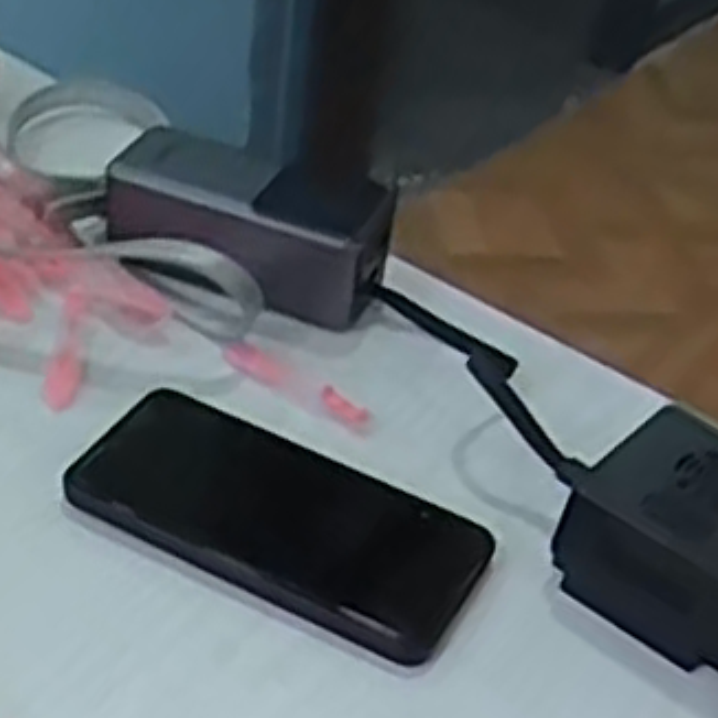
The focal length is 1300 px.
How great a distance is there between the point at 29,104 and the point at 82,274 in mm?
163

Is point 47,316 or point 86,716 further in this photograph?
point 47,316

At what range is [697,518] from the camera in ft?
1.561

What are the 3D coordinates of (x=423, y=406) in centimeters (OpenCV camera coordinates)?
(2.8, 2.1, 57.7)

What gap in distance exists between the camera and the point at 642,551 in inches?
18.40

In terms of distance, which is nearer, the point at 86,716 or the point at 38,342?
the point at 86,716

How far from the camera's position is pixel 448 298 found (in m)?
0.642

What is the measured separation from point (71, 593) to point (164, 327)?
0.555 feet

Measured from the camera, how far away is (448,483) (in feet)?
1.758

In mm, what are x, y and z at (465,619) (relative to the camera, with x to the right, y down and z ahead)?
(40, 97, 475)

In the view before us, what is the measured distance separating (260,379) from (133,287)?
8.2 centimetres

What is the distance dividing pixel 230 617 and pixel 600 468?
0.157m

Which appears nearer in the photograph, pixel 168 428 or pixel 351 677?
pixel 351 677

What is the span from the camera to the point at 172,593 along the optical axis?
470mm

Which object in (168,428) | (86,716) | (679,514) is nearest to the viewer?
(86,716)

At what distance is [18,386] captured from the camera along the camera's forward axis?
0.558 m

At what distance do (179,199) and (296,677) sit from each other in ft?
0.810

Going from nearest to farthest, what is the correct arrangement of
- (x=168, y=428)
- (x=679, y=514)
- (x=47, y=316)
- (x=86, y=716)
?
(x=86, y=716) < (x=679, y=514) < (x=168, y=428) < (x=47, y=316)

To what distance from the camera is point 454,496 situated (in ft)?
1.736

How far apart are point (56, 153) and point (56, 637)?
14.32 inches

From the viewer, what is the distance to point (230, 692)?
17.21 inches

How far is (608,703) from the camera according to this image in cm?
45.4

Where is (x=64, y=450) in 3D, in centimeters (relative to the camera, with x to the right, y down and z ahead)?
(-12.0, 3.7, 52.4)
